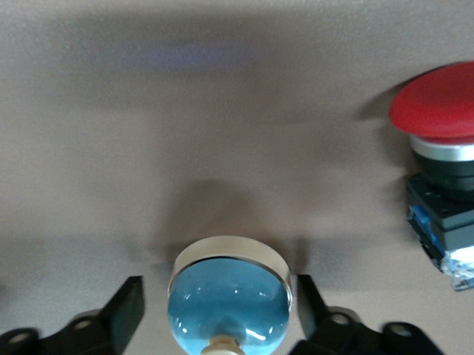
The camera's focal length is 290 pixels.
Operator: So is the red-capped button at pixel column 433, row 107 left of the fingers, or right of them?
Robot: From what I can see, right.
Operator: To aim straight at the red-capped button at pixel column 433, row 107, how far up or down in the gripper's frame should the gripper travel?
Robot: Estimate: 89 mm up.
